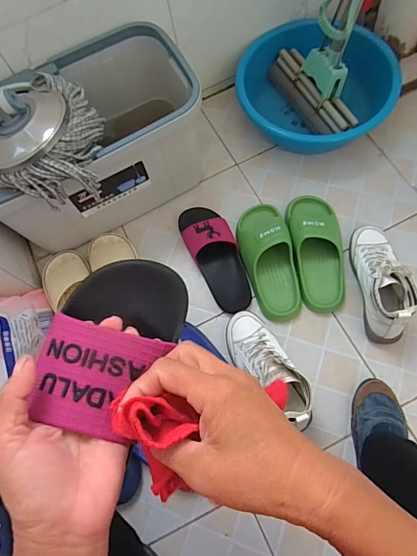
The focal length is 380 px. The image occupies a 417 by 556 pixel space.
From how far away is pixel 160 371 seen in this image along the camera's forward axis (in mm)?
235

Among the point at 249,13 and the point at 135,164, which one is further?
the point at 249,13

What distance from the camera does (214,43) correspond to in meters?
0.878

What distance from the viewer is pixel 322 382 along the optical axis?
695 millimetres

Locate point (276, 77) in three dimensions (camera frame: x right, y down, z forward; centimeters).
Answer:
(16.7, -49.4, 92.8)

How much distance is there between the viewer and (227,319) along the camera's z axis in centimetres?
75.1

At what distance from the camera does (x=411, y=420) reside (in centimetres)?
65.7

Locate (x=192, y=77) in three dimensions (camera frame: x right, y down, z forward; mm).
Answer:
(-27, -340, 638)

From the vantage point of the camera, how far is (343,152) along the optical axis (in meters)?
0.880

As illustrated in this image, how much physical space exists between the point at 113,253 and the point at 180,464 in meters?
0.647

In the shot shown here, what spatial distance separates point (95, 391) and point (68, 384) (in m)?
0.019

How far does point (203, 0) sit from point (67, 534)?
0.934 metres

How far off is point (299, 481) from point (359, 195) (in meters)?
0.760

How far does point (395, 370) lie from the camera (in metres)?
0.687

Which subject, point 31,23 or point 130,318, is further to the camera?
point 31,23

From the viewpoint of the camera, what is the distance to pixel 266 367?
64.2 cm

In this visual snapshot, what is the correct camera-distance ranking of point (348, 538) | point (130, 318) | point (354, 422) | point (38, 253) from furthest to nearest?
point (38, 253) → point (354, 422) → point (130, 318) → point (348, 538)

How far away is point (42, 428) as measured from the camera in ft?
0.801

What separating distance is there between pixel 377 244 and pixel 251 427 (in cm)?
62.4

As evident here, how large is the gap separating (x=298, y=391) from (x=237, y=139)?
612 mm

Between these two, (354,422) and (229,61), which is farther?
(229,61)

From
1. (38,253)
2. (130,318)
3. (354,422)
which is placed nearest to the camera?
(130,318)

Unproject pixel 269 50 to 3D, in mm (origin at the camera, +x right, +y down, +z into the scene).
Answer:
(141, -529, 873)
